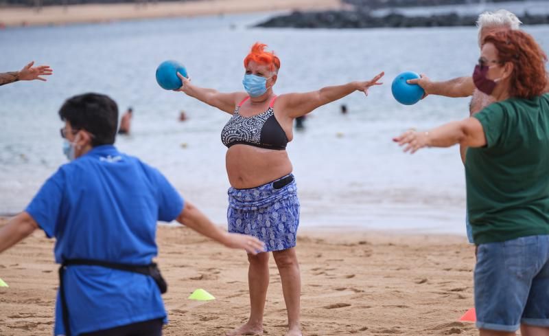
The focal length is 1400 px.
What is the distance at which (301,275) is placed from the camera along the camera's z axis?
14.0 meters

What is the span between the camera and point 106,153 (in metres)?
6.32

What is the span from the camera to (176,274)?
46.5 feet

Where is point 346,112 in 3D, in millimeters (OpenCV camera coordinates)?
(2620, -2012, 50636)

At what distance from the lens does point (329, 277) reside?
13.7 m

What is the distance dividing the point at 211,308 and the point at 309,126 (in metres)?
34.4

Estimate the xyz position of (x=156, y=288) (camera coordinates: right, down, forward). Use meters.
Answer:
(-0.55, 0.55, 6.46)

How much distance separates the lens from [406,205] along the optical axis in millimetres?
23059

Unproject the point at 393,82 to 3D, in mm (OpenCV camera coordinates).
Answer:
(867, -620, 10191)

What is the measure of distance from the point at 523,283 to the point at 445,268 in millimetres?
7595

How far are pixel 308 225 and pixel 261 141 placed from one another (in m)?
10.9

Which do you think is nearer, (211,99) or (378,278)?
(211,99)

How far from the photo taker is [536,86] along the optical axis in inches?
262

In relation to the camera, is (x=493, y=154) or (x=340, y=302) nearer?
(x=493, y=154)

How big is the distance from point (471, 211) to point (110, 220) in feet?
5.96

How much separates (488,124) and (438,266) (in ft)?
26.8

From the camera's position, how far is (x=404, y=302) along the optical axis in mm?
11820

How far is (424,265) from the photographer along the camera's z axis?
48.0ft

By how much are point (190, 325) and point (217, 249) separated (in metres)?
5.73

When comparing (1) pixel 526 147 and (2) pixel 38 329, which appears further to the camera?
(2) pixel 38 329

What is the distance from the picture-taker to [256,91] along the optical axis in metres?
9.97

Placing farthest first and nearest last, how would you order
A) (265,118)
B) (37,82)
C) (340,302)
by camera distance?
1. (37,82)
2. (340,302)
3. (265,118)

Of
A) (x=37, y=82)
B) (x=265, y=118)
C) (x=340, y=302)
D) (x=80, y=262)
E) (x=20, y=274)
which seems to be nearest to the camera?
(x=80, y=262)
